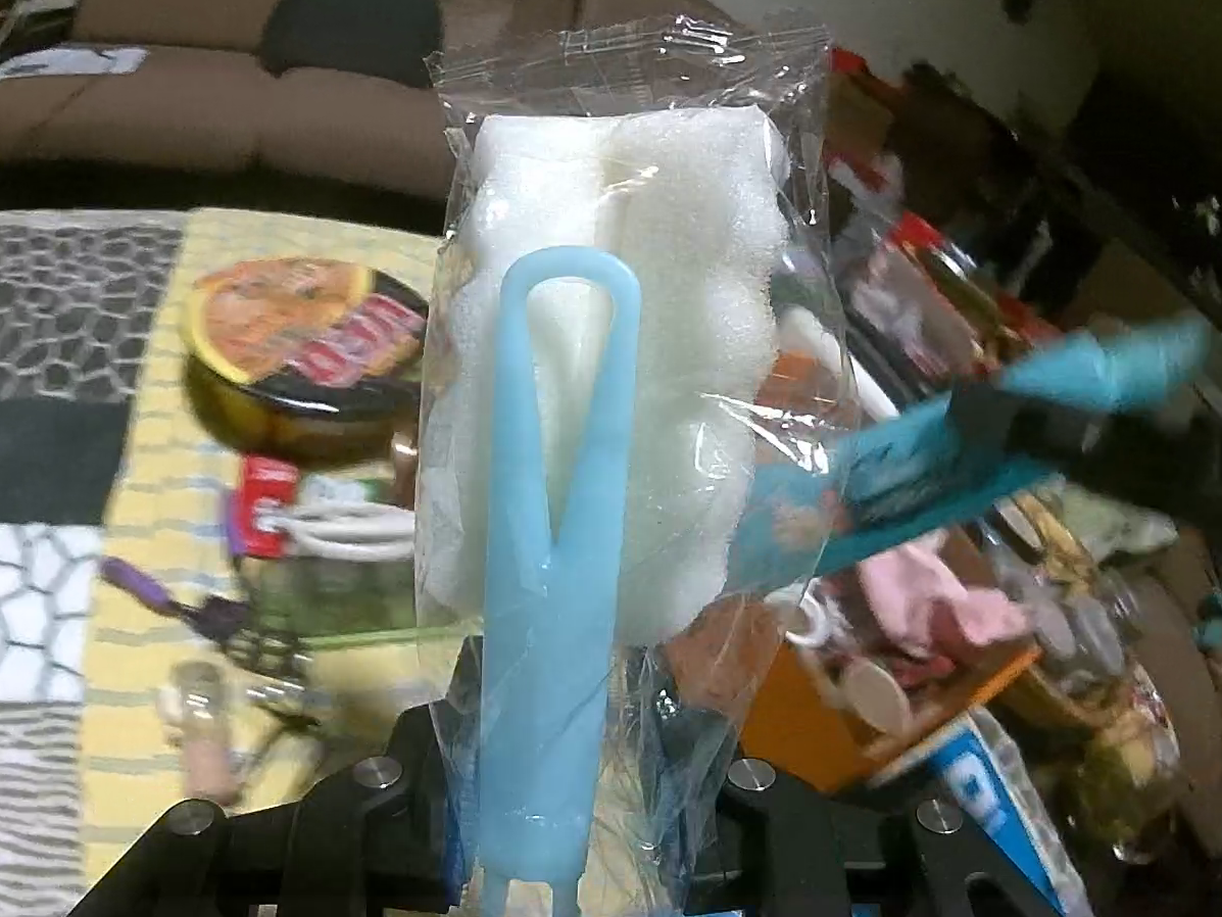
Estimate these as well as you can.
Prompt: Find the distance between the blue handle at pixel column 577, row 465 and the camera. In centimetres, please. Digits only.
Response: 7.2

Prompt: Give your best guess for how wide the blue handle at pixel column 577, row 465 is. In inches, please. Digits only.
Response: 0.6

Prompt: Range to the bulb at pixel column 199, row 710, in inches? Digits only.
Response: 8.3

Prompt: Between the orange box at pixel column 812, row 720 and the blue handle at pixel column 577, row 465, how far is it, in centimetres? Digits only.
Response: 20.6

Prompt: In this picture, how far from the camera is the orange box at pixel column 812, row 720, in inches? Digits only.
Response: 8.9

